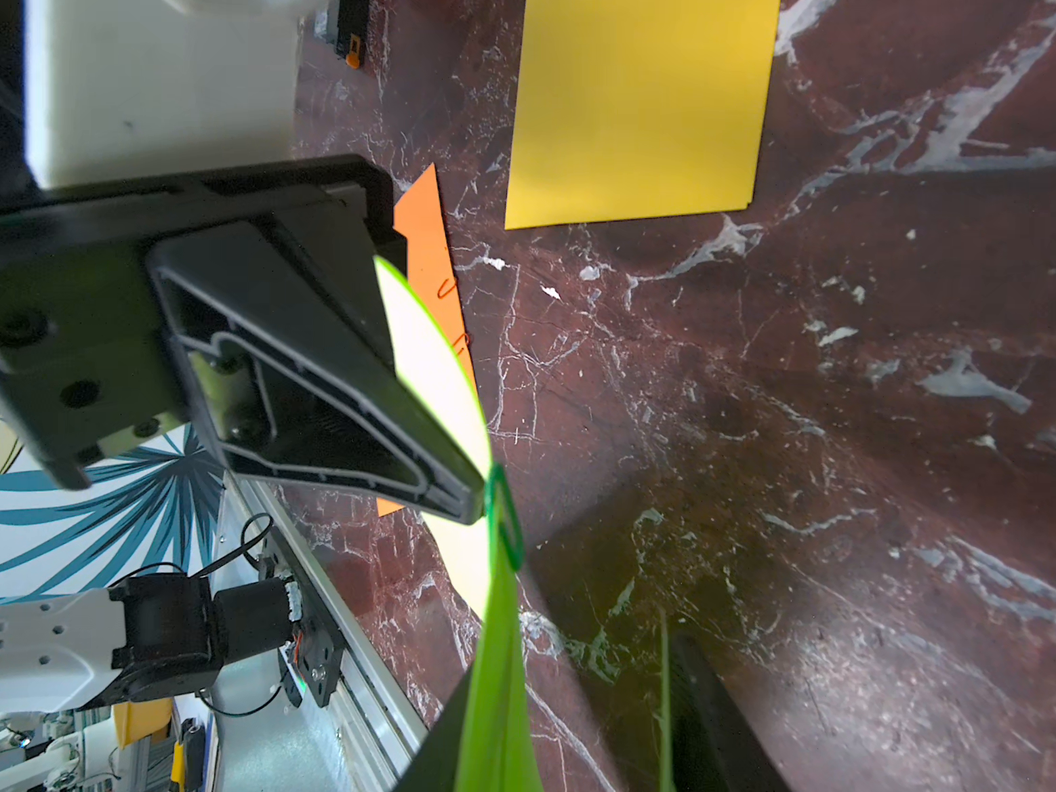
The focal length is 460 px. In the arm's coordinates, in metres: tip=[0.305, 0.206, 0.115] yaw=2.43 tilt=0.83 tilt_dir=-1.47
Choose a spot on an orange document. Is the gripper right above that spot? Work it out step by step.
Orange document: at (431, 233)
Going straight down, the gripper lands at: (754, 557)
Offset right in the image ≈ -0.220 m
Offset up in the image ≈ 0.175 m
Image right, in the arm's axes = (cos(yaw), sin(yaw)) = (cos(2.43), sin(2.43)) = (-0.757, 0.653)
Image up, in the arm's axes = (-sin(yaw), cos(yaw)) = (-0.653, -0.757)
Move = offset right · image right + offset up · image up = -0.220 · (-0.757, 0.653) + 0.175 · (-0.653, -0.757) = (0.052, -0.276) m
Target = tip + move = (0.305, 0.206) + (0.052, -0.276) = (0.357, -0.070) m
Length of the move = √(0.052² + (-0.276)²) = 0.281 m
Lined up (within 0.02 m)? 0.281 ≥ 0.02, so no
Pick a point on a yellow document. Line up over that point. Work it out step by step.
Yellow document: at (637, 107)
Going straight down, the gripper lands at: (754, 557)
Offset right in the image ≈ -0.048 m
Offset up in the image ≈ 0.188 m
Image right, in the arm's axes = (cos(yaw), sin(yaw)) = (cos(2.43), sin(2.43)) = (-0.757, 0.653)
Image up, in the arm's axes = (-sin(yaw), cos(yaw)) = (-0.653, -0.757)
Move = offset right · image right + offset up · image up = -0.048 · (-0.757, 0.653) + 0.188 · (-0.653, -0.757) = (-0.086, -0.174) m
Target = tip + move = (0.305, 0.206) + (-0.086, -0.174) = (0.219, 0.032) m
Length of the move = √((-0.086)² + (-0.174)²) = 0.194 m
Lined up before moving (within 0.02 m)? 0.194 ≥ 0.02, so no
